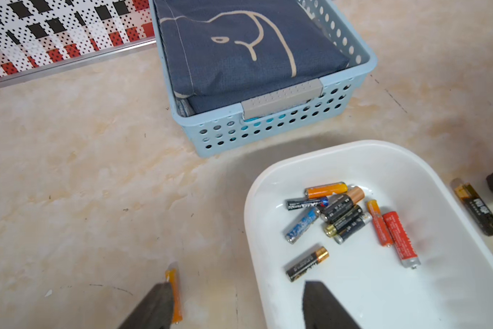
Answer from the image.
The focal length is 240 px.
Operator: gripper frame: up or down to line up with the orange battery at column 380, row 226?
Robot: down
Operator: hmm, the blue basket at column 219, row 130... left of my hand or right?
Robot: left
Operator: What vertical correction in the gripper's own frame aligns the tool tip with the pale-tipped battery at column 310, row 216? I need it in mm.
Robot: 75 millimetres down
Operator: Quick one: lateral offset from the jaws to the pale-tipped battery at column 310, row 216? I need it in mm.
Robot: 76 millimetres right
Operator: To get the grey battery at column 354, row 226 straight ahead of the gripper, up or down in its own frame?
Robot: down
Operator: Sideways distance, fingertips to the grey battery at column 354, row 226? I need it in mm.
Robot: 116 millimetres right
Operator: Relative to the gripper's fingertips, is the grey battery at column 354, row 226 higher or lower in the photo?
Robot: higher
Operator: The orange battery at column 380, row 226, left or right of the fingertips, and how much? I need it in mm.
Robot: 141 millimetres right
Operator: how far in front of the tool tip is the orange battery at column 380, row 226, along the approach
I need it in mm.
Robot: approximately 122 millimetres
